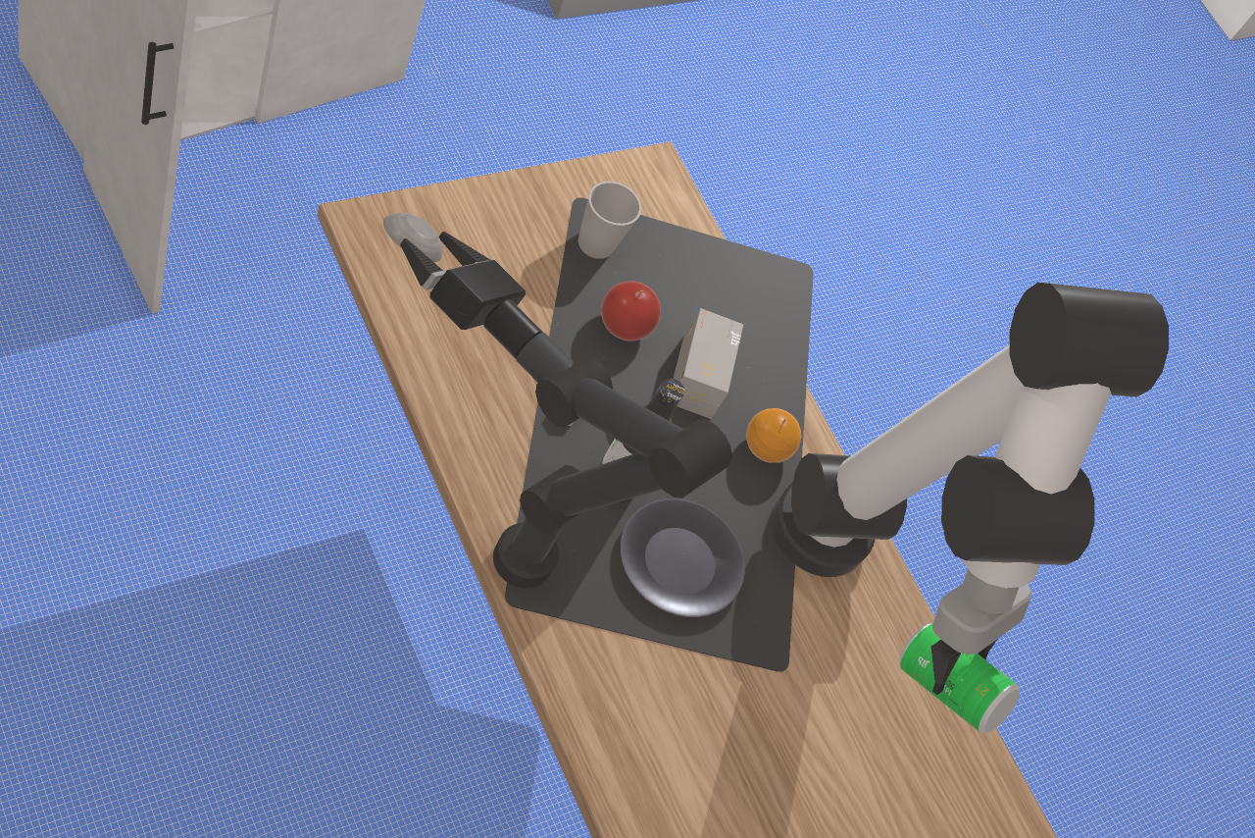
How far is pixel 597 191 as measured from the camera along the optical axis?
7.494 ft

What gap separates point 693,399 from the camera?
2216 millimetres

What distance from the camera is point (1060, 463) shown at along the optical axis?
1619 millimetres

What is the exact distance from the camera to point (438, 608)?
268.9 cm

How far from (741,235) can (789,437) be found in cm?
119.1

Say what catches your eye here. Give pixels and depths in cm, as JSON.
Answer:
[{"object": "cup", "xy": [608, 218], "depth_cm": 233.3}, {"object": "bowl", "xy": [414, 234], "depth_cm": 183.8}]

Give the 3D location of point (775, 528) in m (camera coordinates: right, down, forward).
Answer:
(0.193, 0.143, 2.168)

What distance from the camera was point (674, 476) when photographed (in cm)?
165.7

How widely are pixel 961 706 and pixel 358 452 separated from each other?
51.84 inches

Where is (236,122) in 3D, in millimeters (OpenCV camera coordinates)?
(-725, -551, 3069)

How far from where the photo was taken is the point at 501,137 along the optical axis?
128.06 inches

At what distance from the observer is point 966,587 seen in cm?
173.0

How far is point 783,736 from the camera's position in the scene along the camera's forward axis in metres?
2.030

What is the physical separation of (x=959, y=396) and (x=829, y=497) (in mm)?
316

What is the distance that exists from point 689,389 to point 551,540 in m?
0.350

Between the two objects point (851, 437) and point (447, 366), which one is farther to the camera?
point (851, 437)

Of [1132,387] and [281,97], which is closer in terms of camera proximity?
[1132,387]

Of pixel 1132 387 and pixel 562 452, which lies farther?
pixel 562 452
